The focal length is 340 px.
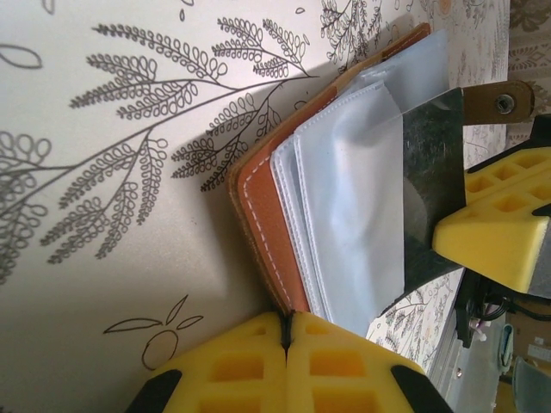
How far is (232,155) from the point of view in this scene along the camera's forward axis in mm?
82

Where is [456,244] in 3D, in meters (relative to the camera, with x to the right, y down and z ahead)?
(0.074, 0.016, 0.139)

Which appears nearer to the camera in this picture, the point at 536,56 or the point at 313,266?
the point at 313,266

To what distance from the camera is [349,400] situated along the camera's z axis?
0.06 metres

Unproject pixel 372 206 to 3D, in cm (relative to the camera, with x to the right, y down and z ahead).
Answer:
(3.2, 0.0, 11.5)

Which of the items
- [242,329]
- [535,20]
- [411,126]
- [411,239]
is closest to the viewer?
[242,329]

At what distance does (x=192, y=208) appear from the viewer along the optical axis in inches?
2.93

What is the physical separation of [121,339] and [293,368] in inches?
1.31

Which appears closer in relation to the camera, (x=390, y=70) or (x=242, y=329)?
(x=242, y=329)

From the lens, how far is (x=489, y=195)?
14.2 cm

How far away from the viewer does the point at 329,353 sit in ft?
0.23

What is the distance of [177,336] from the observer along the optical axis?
7.4 cm

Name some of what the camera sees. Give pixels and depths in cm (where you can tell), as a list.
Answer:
- brown strap [495,97]
- card holder [265,215]: 7.7 cm

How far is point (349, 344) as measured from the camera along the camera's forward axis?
0.07 metres

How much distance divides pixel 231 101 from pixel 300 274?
48 mm

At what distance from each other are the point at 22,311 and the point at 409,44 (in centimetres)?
17.2

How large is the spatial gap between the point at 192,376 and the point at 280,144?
0.169 feet

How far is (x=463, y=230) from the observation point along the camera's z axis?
13.5 cm
